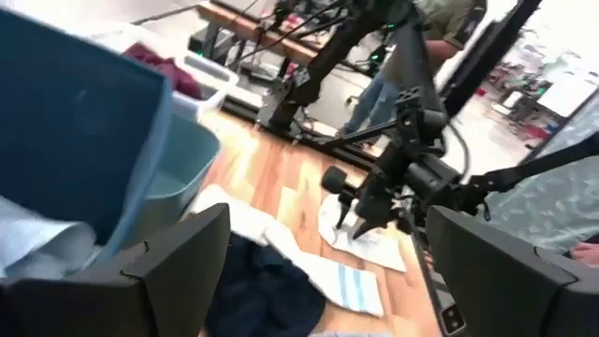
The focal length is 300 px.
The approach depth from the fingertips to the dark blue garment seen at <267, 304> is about 223 mm.
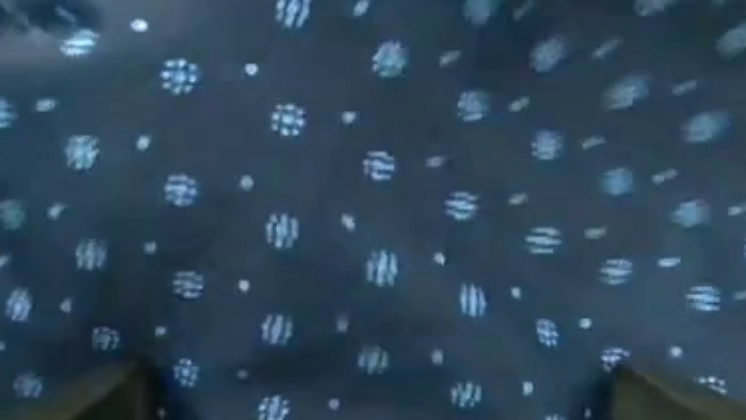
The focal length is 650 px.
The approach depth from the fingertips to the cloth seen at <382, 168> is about 15 mm.
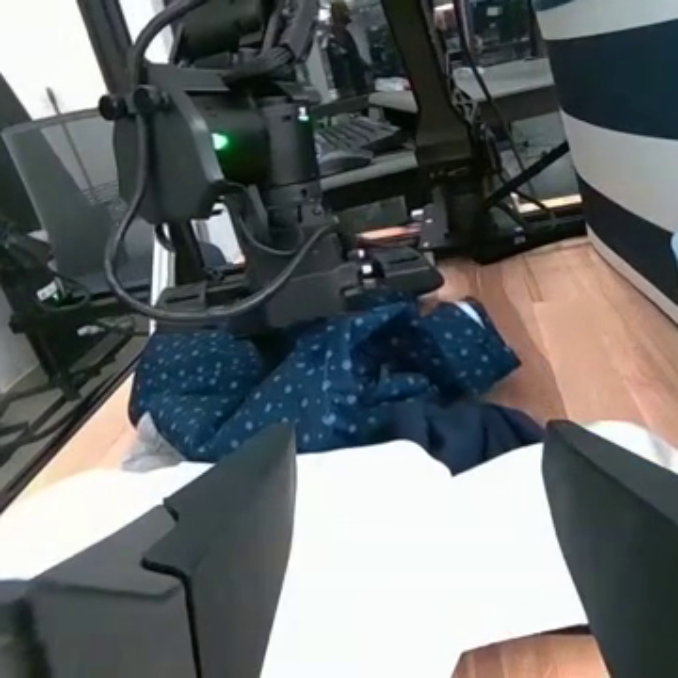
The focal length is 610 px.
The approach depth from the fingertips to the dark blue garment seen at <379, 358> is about 237 mm.
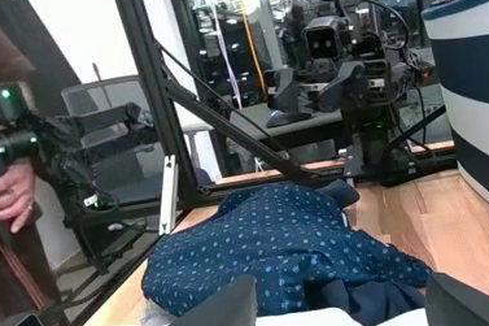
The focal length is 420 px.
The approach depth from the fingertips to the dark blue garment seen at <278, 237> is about 267 mm.
